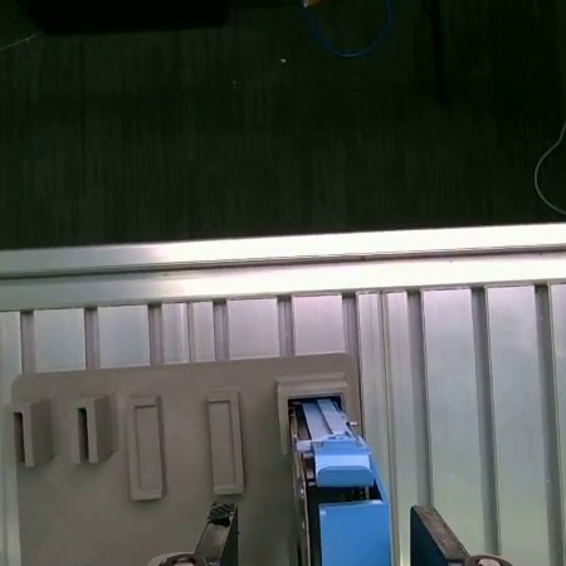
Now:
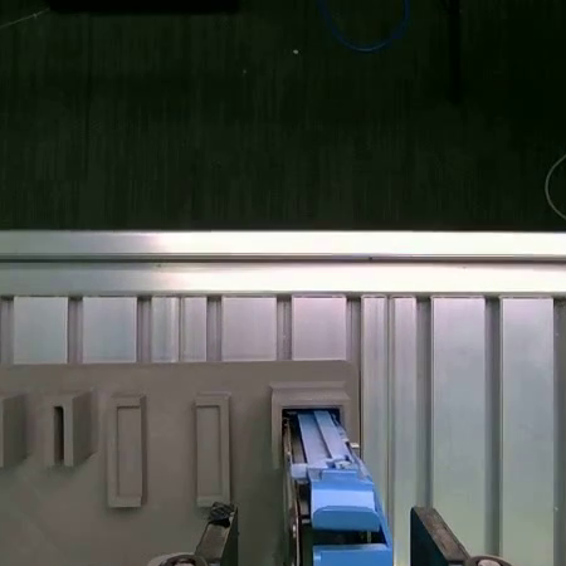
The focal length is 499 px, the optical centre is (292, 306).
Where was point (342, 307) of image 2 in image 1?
[339, 304]
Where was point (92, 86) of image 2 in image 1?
[86, 104]
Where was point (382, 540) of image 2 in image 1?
[379, 496]
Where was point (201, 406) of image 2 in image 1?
[213, 402]
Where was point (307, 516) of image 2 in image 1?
[312, 479]
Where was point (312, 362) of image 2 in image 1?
[313, 356]
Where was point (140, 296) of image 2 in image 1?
[150, 303]
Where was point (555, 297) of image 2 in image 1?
[536, 284]
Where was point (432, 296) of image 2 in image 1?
[421, 289]
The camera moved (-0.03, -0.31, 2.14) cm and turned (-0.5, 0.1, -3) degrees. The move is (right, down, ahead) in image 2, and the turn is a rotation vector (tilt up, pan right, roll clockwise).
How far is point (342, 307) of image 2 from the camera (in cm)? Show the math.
Same point in image 1: (339, 304)
Lens distortion: small
Corrected for the turn = (339, 304) rotated by (0.5, -0.1, 3) degrees = (338, 302)
Shift in y = 302 - 307 = -5 px, too small to triangulate
Depth ≈ 28.3 cm
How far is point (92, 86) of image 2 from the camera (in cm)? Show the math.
Same point in image 1: (86, 104)
Lens distortion: small
Corrected for the turn = (86, 104) rotated by (0.5, -0.1, 3) degrees = (95, 88)
Shift in x = 95 - 92 = 3 px, too small to triangulate
Depth ≈ 108.2 cm
